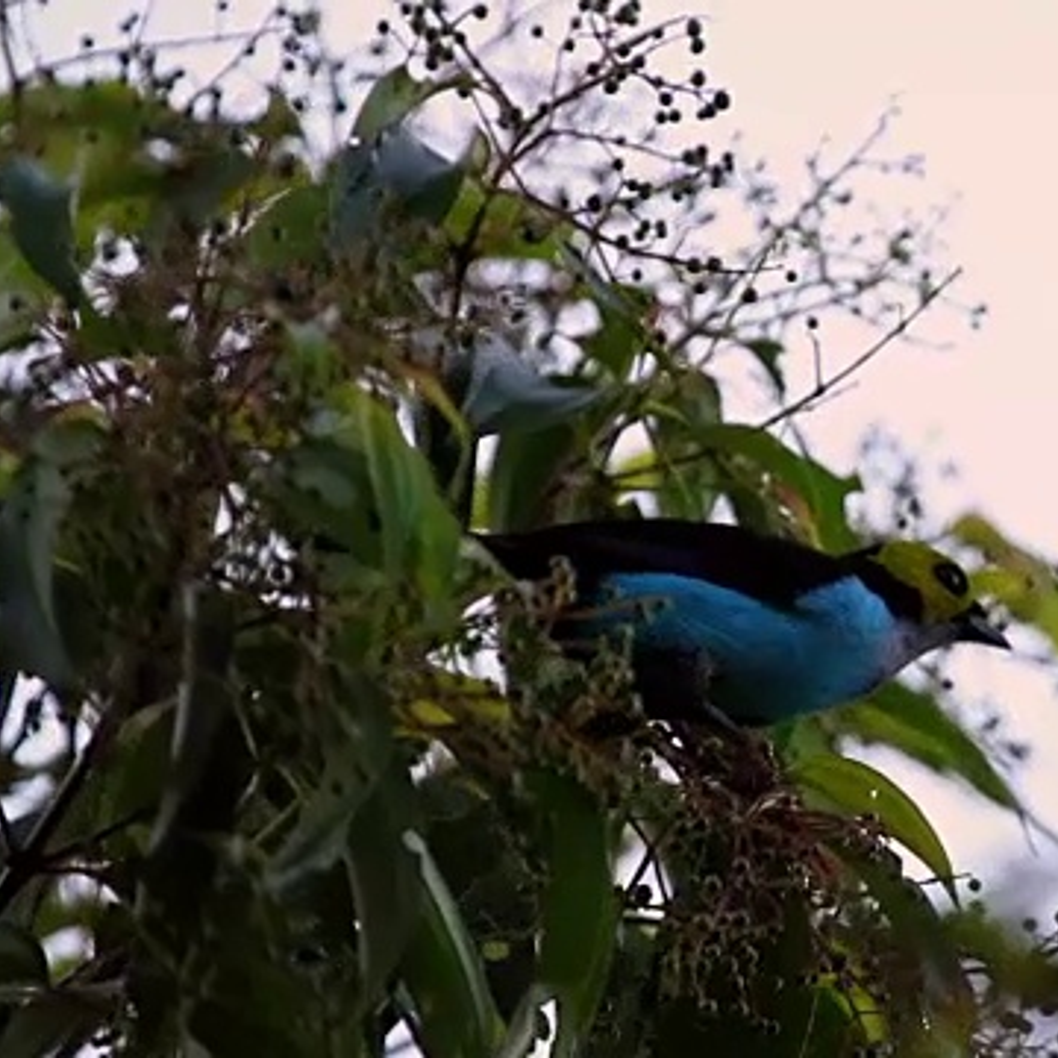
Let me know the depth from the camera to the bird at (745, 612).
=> about 88.4 cm
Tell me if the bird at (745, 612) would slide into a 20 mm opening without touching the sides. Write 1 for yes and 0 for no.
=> 0
